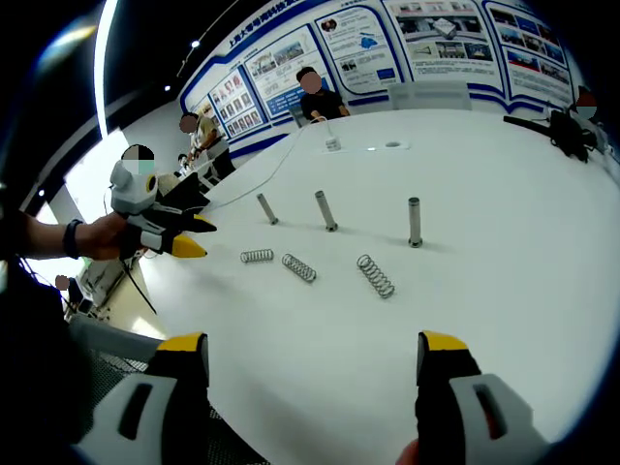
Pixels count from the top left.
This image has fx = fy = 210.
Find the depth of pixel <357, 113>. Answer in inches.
76.5 inches.
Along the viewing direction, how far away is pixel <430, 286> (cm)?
16.7 centimeters.
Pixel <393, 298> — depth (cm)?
17.4 centimeters.
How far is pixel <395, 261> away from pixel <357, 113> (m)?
2.297 meters.
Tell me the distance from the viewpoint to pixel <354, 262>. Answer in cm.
22.6 centimeters.
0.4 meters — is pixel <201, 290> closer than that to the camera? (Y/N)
Y.
